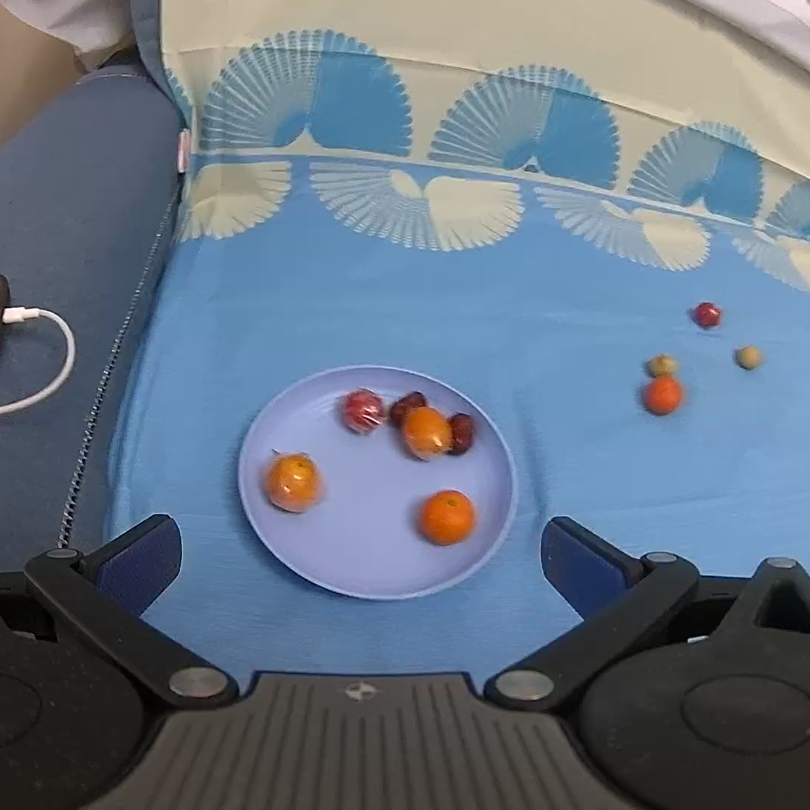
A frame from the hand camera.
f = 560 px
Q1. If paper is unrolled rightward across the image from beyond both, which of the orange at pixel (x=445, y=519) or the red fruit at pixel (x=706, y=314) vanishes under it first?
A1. The orange

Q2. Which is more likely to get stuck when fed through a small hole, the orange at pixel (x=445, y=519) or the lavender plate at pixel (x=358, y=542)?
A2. The lavender plate

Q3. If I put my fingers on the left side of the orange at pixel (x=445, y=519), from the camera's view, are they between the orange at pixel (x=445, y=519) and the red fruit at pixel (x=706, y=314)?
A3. No

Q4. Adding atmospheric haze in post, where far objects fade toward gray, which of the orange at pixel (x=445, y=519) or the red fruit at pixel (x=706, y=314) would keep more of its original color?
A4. The orange

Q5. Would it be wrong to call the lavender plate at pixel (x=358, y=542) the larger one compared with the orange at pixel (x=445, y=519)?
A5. No

